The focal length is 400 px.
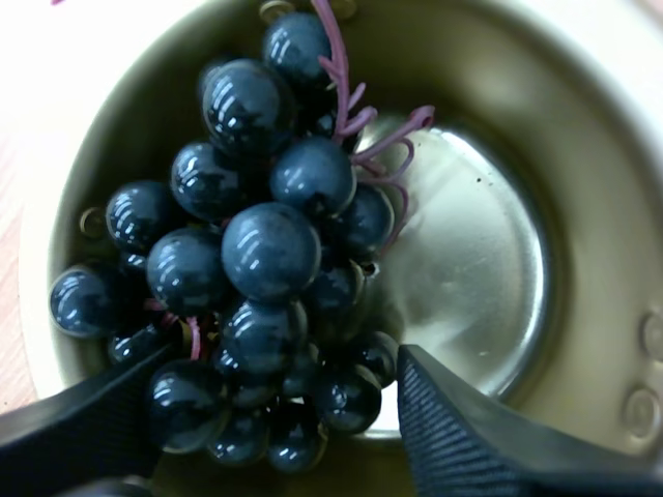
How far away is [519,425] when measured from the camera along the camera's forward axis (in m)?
0.070

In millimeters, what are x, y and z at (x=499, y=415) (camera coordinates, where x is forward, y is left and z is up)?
(74, -31, -30)

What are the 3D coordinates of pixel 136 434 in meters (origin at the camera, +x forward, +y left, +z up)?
(0.091, 0.045, -0.042)

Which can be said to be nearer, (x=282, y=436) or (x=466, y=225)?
(x=282, y=436)

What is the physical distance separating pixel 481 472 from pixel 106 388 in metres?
0.072

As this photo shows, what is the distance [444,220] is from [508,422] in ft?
0.267

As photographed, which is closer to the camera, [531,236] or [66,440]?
[66,440]

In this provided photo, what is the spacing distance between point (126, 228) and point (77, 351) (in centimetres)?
4.6

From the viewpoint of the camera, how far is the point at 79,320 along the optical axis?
98mm

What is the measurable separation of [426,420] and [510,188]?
0.078 m

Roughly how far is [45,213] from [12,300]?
0.142 metres

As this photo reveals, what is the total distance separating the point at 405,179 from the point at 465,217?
2.5 centimetres

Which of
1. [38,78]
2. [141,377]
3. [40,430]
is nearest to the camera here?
[40,430]

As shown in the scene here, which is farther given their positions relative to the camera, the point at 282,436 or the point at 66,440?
the point at 282,436

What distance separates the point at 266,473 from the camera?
0.130m

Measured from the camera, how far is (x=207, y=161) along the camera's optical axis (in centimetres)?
8.8

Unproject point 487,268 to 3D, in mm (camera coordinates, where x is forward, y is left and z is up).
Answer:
(137, -52, -5)

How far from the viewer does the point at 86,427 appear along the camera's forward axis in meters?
0.074

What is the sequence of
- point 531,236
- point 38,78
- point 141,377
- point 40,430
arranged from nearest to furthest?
point 40,430
point 141,377
point 531,236
point 38,78

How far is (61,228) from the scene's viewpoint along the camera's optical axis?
0.115 meters

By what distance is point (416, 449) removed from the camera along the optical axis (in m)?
0.099

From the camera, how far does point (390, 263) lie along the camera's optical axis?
0.485 ft

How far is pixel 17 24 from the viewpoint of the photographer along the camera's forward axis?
0.201 m
